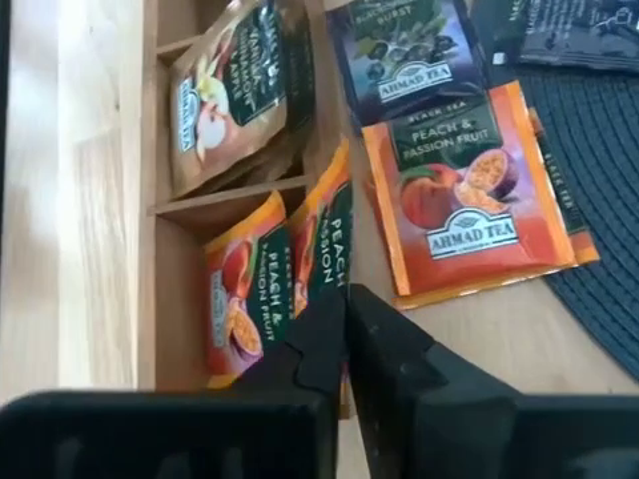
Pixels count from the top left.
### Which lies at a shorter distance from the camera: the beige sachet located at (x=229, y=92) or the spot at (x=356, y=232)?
beige sachet located at (x=229, y=92)

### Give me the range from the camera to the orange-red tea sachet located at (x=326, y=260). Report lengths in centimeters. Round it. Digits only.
13

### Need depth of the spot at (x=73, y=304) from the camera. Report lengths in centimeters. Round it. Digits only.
23

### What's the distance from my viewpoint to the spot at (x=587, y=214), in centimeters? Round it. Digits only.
17

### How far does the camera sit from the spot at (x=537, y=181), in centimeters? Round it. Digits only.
17

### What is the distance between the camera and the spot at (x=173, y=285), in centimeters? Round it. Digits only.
16

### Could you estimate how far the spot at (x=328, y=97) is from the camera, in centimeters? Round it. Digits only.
16

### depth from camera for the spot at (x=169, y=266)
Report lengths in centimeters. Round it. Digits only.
16

